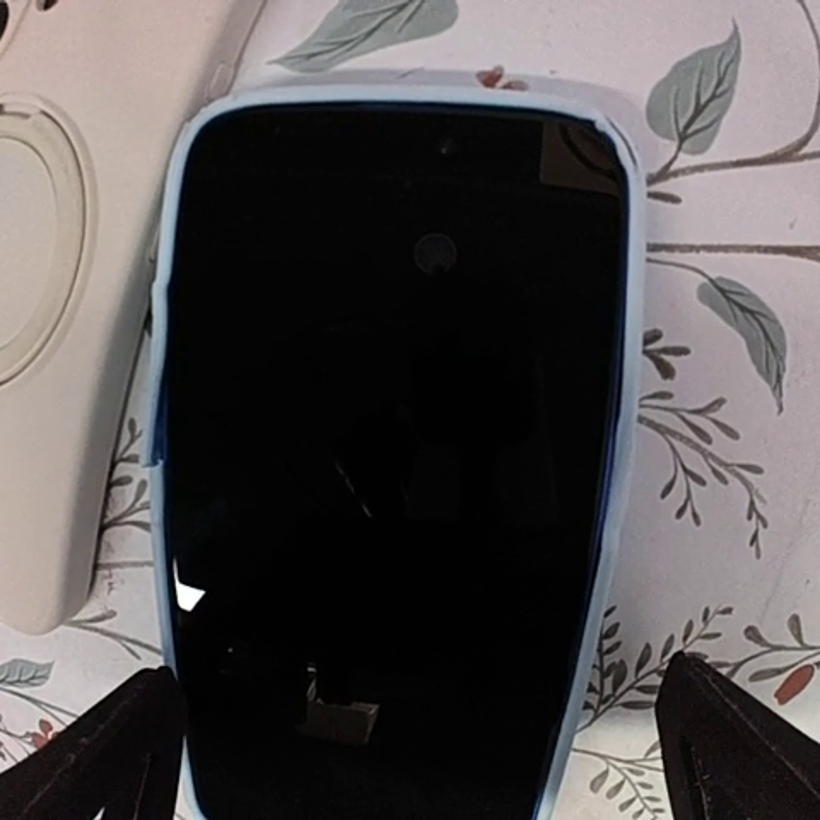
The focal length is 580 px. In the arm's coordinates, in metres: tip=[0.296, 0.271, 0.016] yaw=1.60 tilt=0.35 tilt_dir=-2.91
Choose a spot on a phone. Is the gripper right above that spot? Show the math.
Phone: pixel (395, 289)
Going straight down, the gripper lands at: (419, 699)
Error right in the picture ≈ -0.002 m
Error up in the picture ≈ 0.070 m
Picture right, in the arm's axes = (cos(yaw), sin(yaw)) = (cos(1.60), sin(1.60)) = (-0.029, 1.000)
Picture up, in the arm's axes = (-sin(yaw), cos(yaw)) = (-1.000, -0.029)
Move = error right · picture right + error up · picture up = -0.002 · (-0.029, 1.000) + 0.070 · (-1.000, -0.029) = (-0.070, -0.004) m
Target = tip + move = (0.296, 0.271) + (-0.070, -0.004) = (0.226, 0.267) m
Distance to move = √((-0.070)² + (-0.004)²) = 0.070 m
Lined up (within 0.02 m)? 0.070 ≥ 0.02, so no
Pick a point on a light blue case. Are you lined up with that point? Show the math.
Light blue case: pixel (299, 93)
Going straight down, the gripper lands at: (419, 699)
Error right in the picture ≈ -0.017 m
Error up in the picture ≈ 0.105 m
Picture right, in the arm's axes = (cos(yaw), sin(yaw)) = (cos(1.60), sin(1.60)) = (-0.029, 1.000)
Picture up, in the arm's axes = (-sin(yaw), cos(yaw)) = (-1.000, -0.029)
Move = error right · picture right + error up · picture up = -0.017 · (-0.029, 1.000) + 0.105 · (-1.000, -0.029) = (-0.105, -0.020) m
Target = tip + move = (0.296, 0.271) + (-0.105, -0.020) = (0.191, 0.251) m
Distance to move = √((-0.105)² + (-0.020)²) = 0.107 m
Lined up (within 0.02 m)? 0.107 ≥ 0.02, so no
